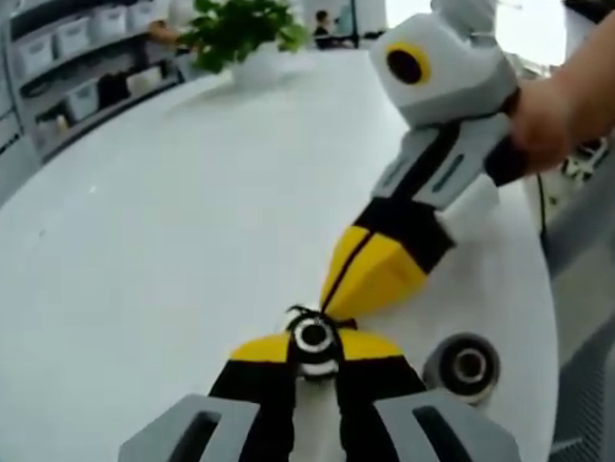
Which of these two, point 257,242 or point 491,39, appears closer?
point 491,39

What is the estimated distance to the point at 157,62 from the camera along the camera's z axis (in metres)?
1.915

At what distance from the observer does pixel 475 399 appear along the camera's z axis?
0.289ft

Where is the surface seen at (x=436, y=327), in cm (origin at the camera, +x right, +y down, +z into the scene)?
(7.9, 6.0, 13.9)

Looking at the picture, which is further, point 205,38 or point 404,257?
point 205,38

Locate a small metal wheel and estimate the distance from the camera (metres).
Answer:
(314, 342), 0.122 metres

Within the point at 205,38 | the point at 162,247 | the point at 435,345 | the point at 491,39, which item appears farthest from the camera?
the point at 205,38

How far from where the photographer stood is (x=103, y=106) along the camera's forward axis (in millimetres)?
1473

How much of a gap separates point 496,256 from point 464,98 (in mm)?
133

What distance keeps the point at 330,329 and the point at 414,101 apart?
132mm

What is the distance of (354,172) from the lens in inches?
10.53

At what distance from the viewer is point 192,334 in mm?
149

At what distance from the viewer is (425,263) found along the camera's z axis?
0.349 ft

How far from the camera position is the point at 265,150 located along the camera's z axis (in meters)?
0.325

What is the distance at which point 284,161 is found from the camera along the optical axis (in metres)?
0.297

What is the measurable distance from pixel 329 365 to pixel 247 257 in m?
0.109

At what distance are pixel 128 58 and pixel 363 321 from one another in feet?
9.327

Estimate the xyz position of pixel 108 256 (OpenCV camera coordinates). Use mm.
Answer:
(-199, 29, 206)
